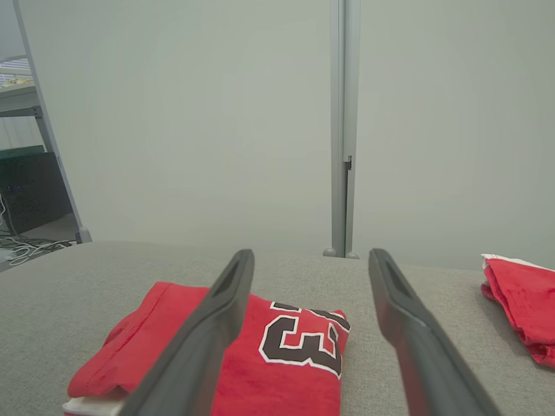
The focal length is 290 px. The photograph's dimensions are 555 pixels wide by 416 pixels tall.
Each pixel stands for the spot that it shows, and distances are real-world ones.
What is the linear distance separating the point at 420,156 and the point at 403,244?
8.90 inches

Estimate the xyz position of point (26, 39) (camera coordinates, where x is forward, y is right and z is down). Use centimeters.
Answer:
(95.0, -77.2, -51.8)

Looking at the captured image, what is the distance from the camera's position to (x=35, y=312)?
0.38 metres

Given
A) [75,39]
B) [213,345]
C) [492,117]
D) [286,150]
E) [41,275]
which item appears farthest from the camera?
[75,39]

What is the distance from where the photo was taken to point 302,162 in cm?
77.1

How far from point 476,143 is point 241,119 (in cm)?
57.2

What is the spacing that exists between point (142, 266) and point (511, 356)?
1.679ft

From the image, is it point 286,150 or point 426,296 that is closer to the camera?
point 426,296

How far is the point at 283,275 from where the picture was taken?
1.368 feet

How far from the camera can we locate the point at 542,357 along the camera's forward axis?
0.22 m

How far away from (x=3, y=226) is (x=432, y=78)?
2.10m

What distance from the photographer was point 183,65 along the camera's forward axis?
81.3 cm

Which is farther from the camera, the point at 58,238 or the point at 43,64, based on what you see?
the point at 58,238

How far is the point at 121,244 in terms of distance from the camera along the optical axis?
61.9 centimetres

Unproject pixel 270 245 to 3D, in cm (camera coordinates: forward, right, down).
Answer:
(86.7, -2.1, 11.4)

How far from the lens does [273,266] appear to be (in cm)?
45.7

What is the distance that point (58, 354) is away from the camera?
0.29 metres

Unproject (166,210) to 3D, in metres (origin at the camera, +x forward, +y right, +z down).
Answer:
(0.981, -0.364, 0.009)

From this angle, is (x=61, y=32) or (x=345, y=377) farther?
(x=61, y=32)

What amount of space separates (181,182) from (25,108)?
905 millimetres

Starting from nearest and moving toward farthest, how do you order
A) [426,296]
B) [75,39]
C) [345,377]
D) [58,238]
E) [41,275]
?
[345,377] < [426,296] < [41,275] < [75,39] < [58,238]

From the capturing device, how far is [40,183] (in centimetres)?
180.7

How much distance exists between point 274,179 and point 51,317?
56.9 cm
